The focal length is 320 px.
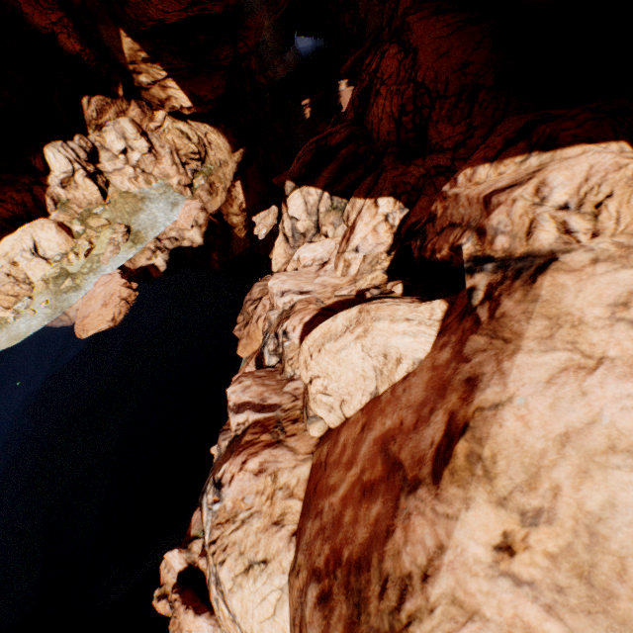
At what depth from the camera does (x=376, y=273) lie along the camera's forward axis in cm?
1001

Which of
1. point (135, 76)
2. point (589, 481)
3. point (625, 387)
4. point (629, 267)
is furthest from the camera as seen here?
point (135, 76)

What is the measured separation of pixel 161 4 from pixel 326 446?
30.0 metres

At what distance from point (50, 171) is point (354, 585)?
30405 mm

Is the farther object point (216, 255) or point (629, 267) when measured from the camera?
point (216, 255)

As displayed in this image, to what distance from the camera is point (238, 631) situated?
4641 mm

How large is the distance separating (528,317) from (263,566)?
4.97 metres

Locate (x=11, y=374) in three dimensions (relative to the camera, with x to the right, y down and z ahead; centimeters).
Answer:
(-1800, 341, 1867)

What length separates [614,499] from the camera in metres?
2.63

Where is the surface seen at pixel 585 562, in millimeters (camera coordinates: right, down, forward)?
(2116, 1937, 2494)

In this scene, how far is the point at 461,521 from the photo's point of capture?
2832 millimetres

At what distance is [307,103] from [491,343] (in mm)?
38201

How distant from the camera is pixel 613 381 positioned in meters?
3.01

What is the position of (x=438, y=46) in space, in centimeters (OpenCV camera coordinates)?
(384, -847, 995)

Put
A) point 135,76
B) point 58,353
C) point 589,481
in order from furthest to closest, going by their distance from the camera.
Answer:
point 135,76
point 58,353
point 589,481

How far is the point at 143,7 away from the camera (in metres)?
21.3

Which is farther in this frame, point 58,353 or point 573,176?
point 58,353

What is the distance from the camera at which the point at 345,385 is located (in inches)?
214

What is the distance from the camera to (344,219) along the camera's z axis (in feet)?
40.5

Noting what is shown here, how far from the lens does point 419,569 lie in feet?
9.26

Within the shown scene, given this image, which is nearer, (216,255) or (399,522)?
(399,522)

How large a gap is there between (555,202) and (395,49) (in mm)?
10245

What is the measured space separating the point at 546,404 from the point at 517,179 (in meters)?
3.98
